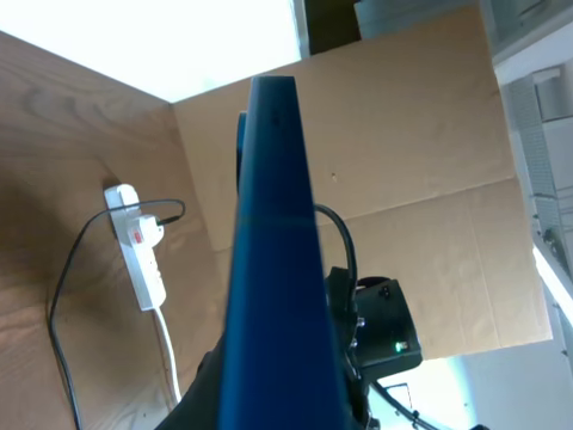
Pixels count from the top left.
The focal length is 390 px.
Operator: what is distance of point [368, 147] to the camera
Round it.
Robot: Around 38 inches.
Operator: what depth is point [29, 339] at
Round it.
Robot: Roughly 16 inches from the viewpoint.
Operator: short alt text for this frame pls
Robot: Wrist view of robot workspace with cardboard backdrop
Operator: Is point [209, 372] more in the foreground than the cardboard wall at [407, 179]? (yes/no)
Robot: Yes.
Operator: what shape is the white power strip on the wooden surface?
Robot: It's a long, narrow bar with rounded edges.
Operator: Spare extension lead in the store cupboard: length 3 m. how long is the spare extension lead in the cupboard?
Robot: The spare extension lead is 3 m long.
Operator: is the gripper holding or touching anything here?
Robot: can't tell, a blue object blocks the view
